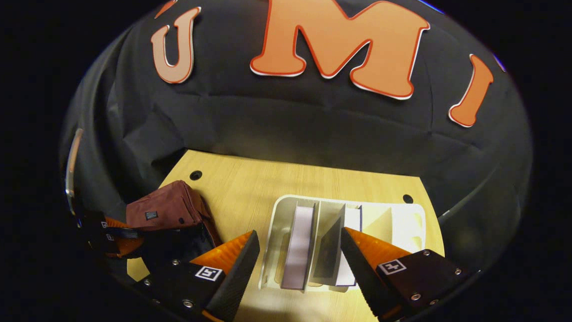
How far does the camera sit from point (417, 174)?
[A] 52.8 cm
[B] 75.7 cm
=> A
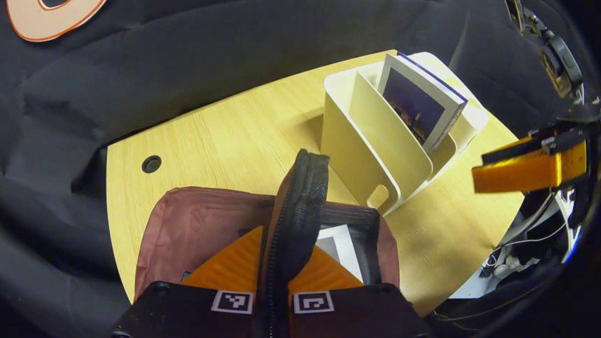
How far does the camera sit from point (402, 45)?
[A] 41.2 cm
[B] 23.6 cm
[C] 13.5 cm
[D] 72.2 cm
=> D
